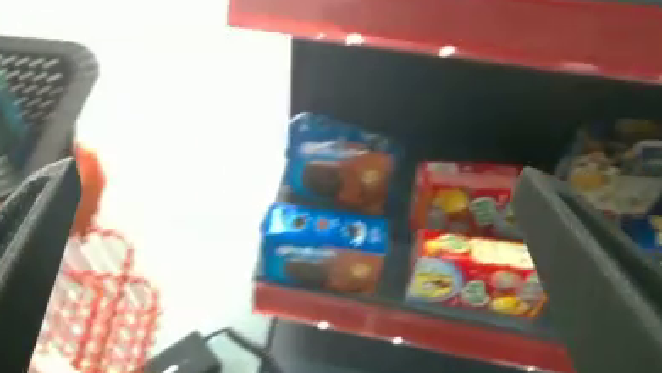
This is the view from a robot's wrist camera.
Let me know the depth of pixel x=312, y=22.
360 mm
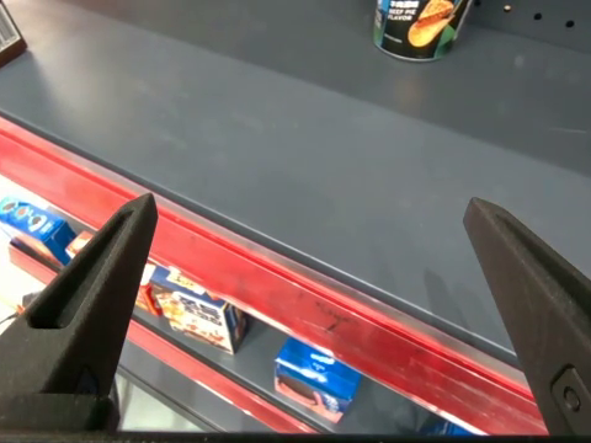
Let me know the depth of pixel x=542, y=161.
247 mm
